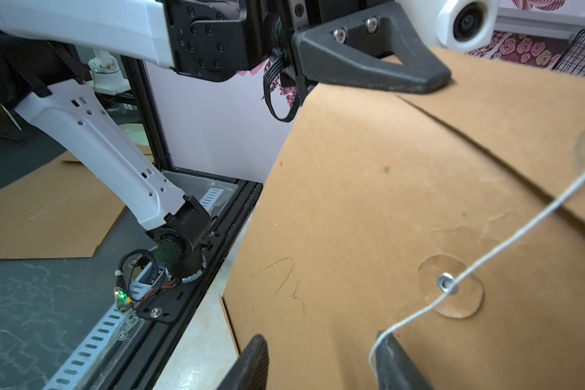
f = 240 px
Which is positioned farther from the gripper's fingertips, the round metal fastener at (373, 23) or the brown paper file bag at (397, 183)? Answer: round metal fastener
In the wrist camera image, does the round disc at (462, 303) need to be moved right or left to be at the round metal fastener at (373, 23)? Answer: left
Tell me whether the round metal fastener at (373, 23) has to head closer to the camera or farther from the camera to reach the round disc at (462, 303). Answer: closer
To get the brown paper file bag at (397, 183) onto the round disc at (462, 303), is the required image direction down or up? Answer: down
